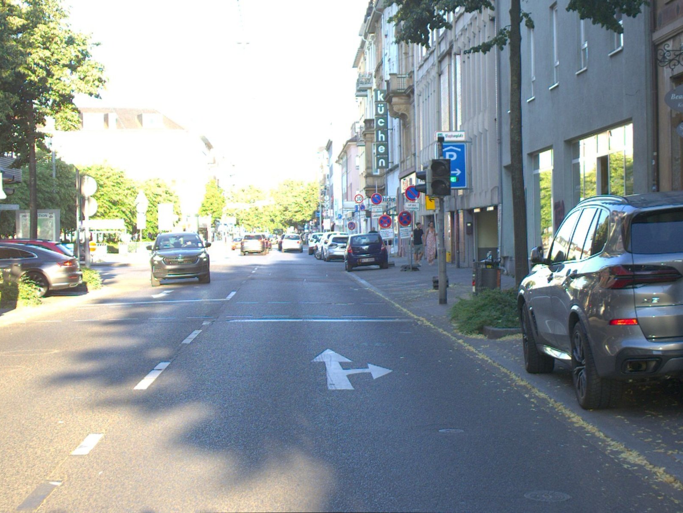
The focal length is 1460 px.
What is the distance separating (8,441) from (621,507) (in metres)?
4.76

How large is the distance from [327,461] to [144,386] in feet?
15.7

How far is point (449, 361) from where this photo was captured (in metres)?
17.1

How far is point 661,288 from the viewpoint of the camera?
11298mm

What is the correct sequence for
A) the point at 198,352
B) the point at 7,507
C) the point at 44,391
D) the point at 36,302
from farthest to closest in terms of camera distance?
the point at 36,302
the point at 198,352
the point at 44,391
the point at 7,507

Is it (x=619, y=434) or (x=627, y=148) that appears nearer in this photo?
(x=619, y=434)

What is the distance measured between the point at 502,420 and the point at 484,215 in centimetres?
4279

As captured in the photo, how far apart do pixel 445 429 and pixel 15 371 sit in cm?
675

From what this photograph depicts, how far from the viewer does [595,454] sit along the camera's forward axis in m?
10.3

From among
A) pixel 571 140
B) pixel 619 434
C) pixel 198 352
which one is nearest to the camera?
pixel 619 434

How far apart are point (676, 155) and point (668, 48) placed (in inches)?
74.4

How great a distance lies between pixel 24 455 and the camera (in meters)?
9.96

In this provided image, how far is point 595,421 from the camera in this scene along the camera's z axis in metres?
11.8

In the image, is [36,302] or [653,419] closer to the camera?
[653,419]

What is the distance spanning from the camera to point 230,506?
8.04 m

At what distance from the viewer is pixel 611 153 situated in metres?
30.9

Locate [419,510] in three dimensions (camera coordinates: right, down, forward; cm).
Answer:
(43, 140, 812)

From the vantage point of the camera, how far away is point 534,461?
975 centimetres

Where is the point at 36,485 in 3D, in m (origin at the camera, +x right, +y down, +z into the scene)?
(-1.80, 1.34, 8.62)

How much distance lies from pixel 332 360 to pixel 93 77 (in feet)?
93.6

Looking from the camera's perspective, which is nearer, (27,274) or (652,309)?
(652,309)

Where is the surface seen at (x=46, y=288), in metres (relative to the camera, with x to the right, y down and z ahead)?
(-6.61, 0.72, 32.69)

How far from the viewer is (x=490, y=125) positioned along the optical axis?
162 feet
